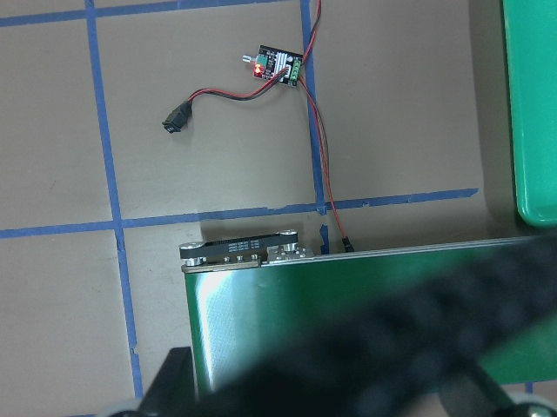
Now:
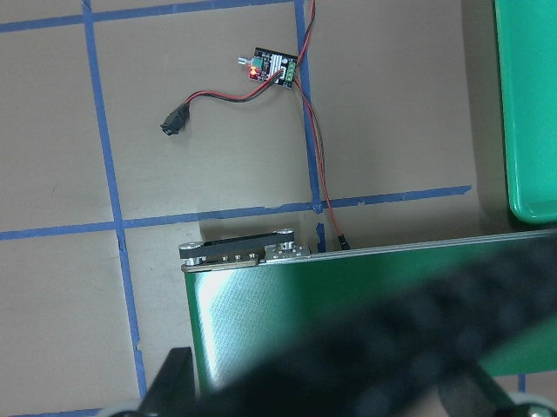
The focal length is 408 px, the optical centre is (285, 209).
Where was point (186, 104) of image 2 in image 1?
[189, 102]
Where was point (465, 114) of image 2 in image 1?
[472, 115]
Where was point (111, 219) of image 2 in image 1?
[110, 218]
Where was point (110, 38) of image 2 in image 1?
[113, 34]
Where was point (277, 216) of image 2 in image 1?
[280, 217]
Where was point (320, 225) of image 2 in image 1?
[324, 227]
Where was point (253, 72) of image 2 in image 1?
[258, 70]
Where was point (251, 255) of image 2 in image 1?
[254, 256]
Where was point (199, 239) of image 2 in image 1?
[200, 239]
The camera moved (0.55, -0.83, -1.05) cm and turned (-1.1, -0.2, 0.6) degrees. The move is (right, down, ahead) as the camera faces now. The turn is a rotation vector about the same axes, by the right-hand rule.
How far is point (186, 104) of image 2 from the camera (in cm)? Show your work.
In image 1: (189, 102)
Lens distortion: small
With the camera's turn undone = (189, 102) rotated by (1.1, 0.2, -0.6) degrees = (189, 95)
Parallax in y = 95 - 104 = -9 px, too small to triangulate
Estimated depth ≈ 46.3 cm
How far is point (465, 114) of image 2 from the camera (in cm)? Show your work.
In image 1: (472, 115)
Lens distortion: small
With the camera's turn undone = (472, 115) rotated by (1.1, 0.2, -0.6) degrees = (474, 105)
Parallax in x = 474 - 465 = 9 px, too small to triangulate
Estimated depth ≈ 47.2 cm
